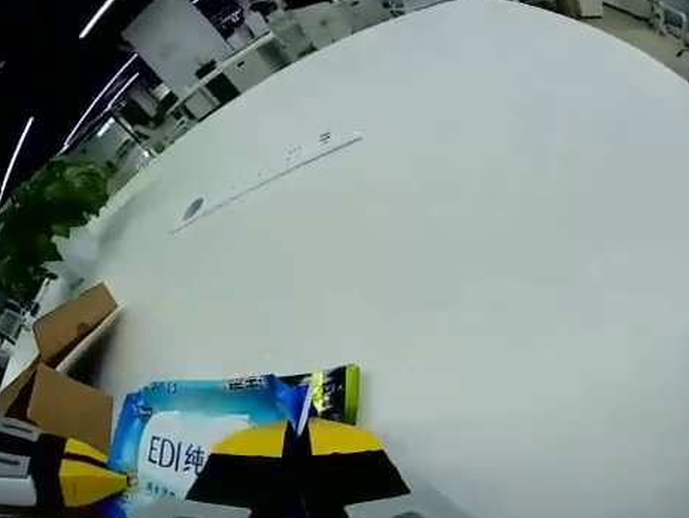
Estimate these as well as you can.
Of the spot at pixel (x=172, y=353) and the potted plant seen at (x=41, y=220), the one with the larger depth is the potted plant seen at (x=41, y=220).
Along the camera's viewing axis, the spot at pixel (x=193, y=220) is 384 millimetres out.
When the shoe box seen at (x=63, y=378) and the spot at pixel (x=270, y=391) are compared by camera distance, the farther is the shoe box seen at (x=63, y=378).
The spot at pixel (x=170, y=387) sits 151 millimetres from the camera.
